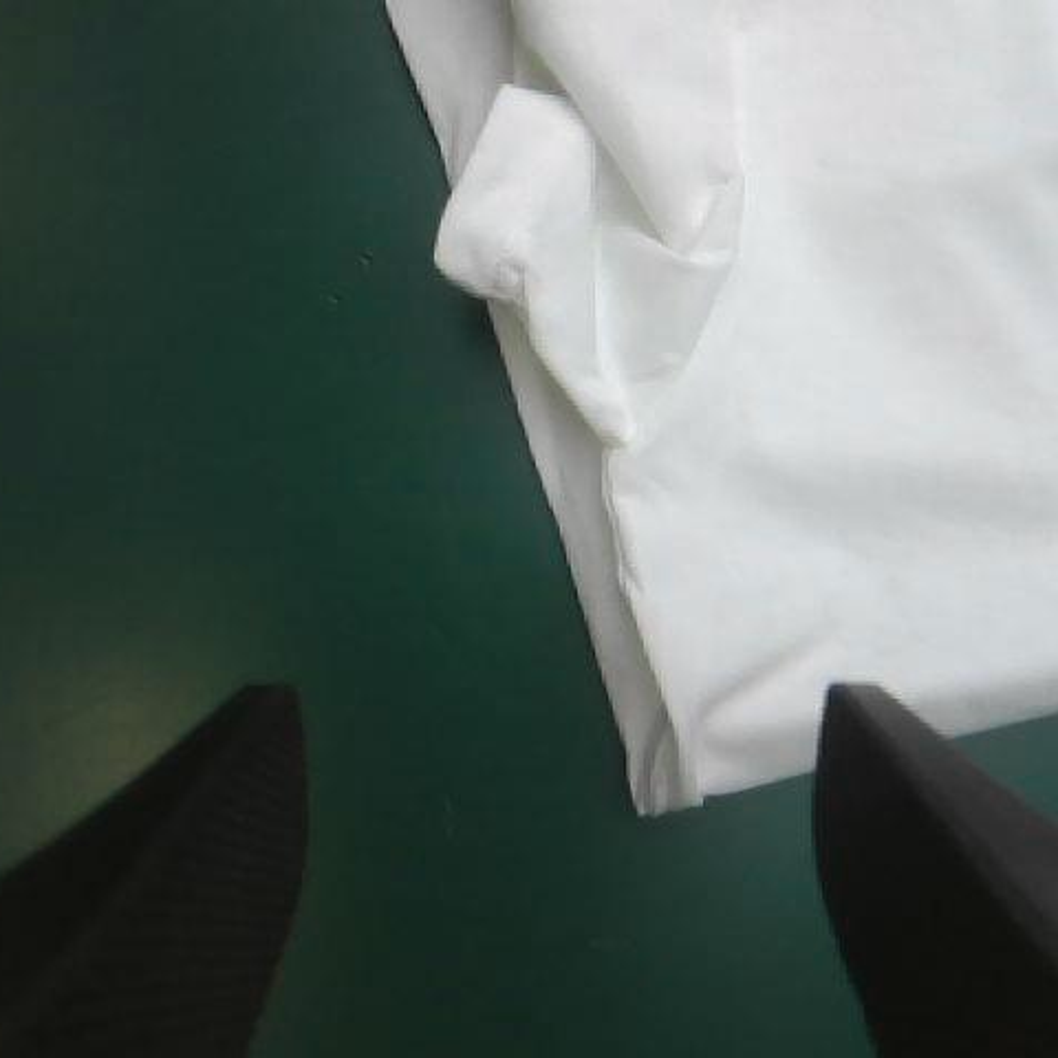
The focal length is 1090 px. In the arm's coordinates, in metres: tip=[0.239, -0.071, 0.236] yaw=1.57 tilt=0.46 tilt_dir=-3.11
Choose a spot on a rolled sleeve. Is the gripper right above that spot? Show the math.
Rolled sleeve: at (512, 210)
Going straight down, the gripper lands at: (576, 657)
Error right in the image: about -0.011 m
Error up in the image: about 0.105 m
Image right, in the arm's axes = (cos(yaw), sin(yaw)) = (cos(1.57), sin(1.57)) = (0.001, 1.000)
Image up, in the arm's axes = (-sin(yaw), cos(yaw)) = (-1.000, 0.001)
Move = error right * image right + error up * image up = -0.011 * (0.001, 1.000) + 0.105 * (-1.000, 0.001) = (-0.105, -0.011) m
Goal = tip + move = (0.239, -0.071) + (-0.105, -0.011) = (0.134, -0.082) m
Length of the move = sqrt((-0.105)^2 + (-0.011)^2) = 0.106 m
Lined up (within 0.02 m)? 0.106 >= 0.02, so no
